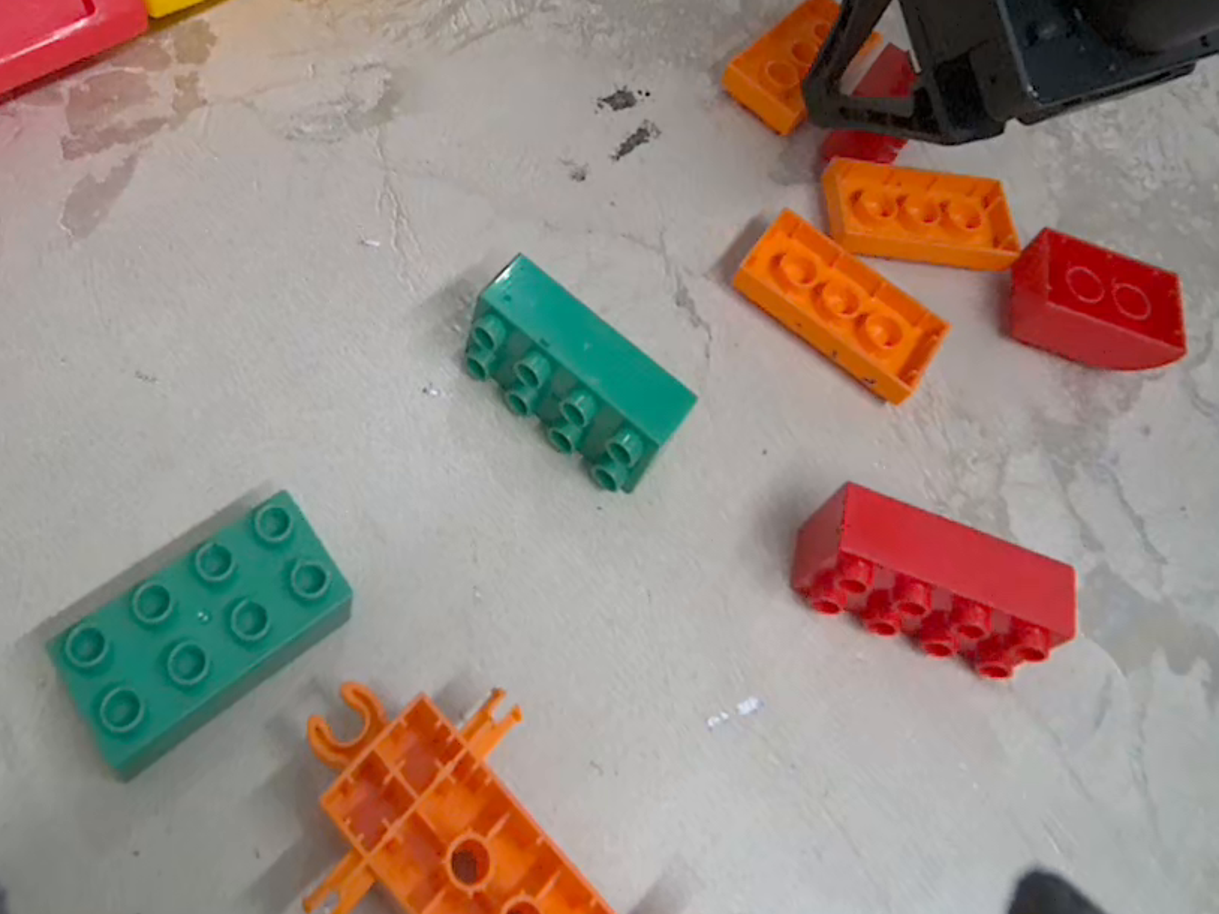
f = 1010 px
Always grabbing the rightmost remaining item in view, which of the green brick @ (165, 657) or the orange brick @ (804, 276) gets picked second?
The green brick.
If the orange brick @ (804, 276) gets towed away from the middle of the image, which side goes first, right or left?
Right.
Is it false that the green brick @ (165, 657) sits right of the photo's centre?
Yes.
